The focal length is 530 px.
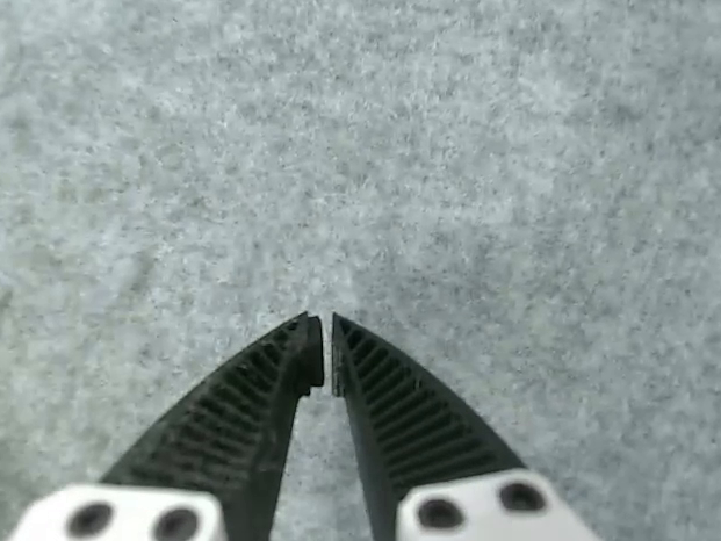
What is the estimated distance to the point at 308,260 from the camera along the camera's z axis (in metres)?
0.146

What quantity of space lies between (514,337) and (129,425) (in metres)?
0.110

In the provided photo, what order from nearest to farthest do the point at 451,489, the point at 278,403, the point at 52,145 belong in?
1. the point at 451,489
2. the point at 278,403
3. the point at 52,145

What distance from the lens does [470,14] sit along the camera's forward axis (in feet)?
0.469

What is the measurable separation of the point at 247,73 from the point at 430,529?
0.386 ft

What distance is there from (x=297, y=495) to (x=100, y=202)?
0.097m

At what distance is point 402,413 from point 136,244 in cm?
8.8

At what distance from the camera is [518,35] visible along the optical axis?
144mm

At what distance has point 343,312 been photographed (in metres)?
0.147

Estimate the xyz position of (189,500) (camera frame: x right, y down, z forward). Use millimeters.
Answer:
(-24, 32, 74)

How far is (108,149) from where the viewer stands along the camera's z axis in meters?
0.140

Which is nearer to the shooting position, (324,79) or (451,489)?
(451,489)

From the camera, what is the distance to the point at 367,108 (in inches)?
5.64

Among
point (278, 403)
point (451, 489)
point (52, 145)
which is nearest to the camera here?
point (451, 489)

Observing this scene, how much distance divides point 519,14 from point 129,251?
12.4cm

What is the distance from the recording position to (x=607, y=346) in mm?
153

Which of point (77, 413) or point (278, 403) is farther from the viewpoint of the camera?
point (77, 413)

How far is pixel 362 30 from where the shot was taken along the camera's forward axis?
0.142 m

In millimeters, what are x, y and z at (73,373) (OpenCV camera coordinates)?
(-78, 28, 145)

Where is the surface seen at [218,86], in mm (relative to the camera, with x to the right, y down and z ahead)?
(-38, -49, 140)

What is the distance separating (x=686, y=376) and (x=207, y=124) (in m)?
0.154

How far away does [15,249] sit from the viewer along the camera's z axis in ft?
0.462

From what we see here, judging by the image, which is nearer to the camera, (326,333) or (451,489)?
(451,489)
